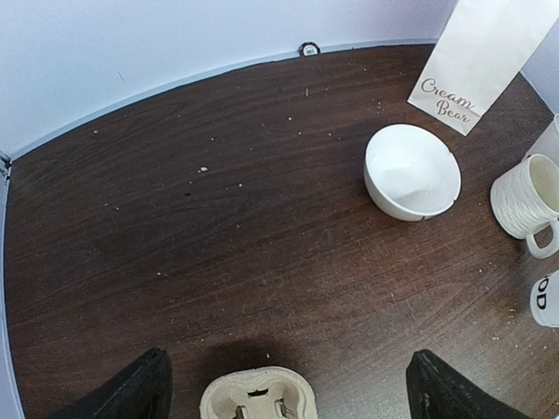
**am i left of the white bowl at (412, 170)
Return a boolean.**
True

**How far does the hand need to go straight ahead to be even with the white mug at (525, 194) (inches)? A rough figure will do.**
8 inches.

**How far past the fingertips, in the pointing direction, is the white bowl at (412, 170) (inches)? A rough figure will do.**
11 inches.

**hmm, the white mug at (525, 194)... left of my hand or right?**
Right.

